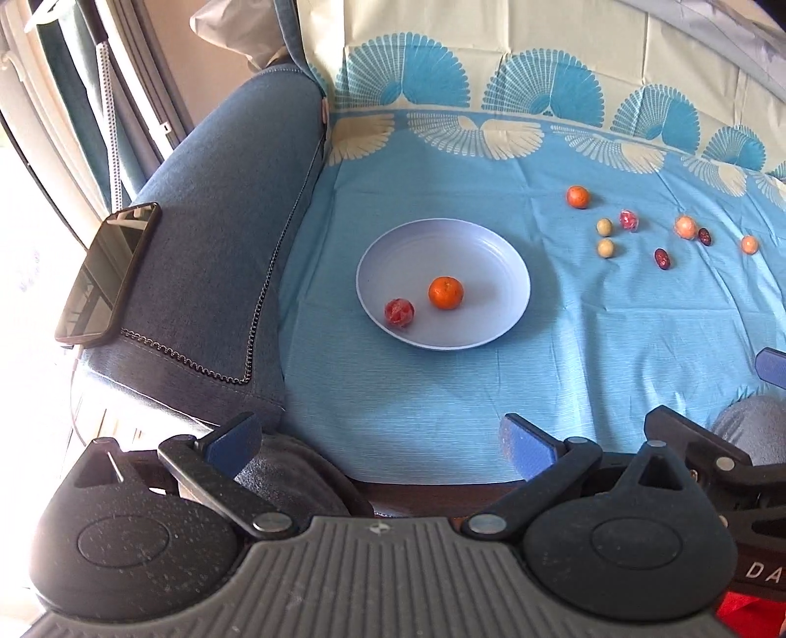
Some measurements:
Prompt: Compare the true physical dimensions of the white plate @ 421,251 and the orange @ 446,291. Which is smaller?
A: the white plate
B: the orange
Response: B: the orange

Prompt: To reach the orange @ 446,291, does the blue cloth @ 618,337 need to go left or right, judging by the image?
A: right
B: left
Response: B: left

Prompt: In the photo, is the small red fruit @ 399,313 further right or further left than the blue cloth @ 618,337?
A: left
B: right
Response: A: left

